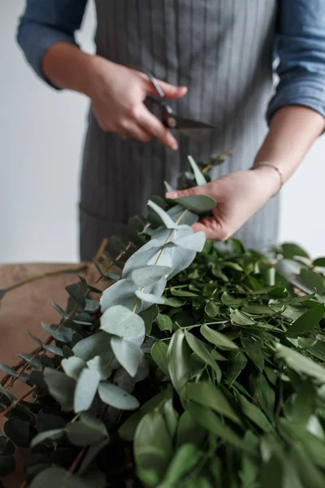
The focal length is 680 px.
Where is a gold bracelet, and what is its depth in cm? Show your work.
Location: (275, 168)
Edges: (261, 162), (283, 180)
Size in pixels = √((283 − 261)² + (180 − 162)²) = 28 px
True size ≈ 4.3 cm
Distance = focal length × true size ÷ size in pixels = 680 × 4.3 ÷ 28 = 104.4 cm
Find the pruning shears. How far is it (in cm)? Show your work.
Location: (170, 113)
Edges: (136, 68), (194, 132)
Size in pixels = √((194 − 136)² + (132 − 68)²) = 86 px
True size ≈ 14.0 cm
Distance = focal length × true size ÷ size in pixels = 680 × 14.0 ÷ 86 = 110.7 cm
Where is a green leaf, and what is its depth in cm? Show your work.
Location: (152, 447)
Edges: (150, 485), (153, 411)
Size in pixels = √((153 − 150)² + (485 − 411)²) = 74 px
True size ≈ 6.8 cm
Distance = focal length × true size ÷ size in pixels = 680 × 6.8 ÷ 74 = 62.5 cm
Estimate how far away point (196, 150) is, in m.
1.20
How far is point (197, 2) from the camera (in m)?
1.11
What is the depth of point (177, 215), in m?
0.86
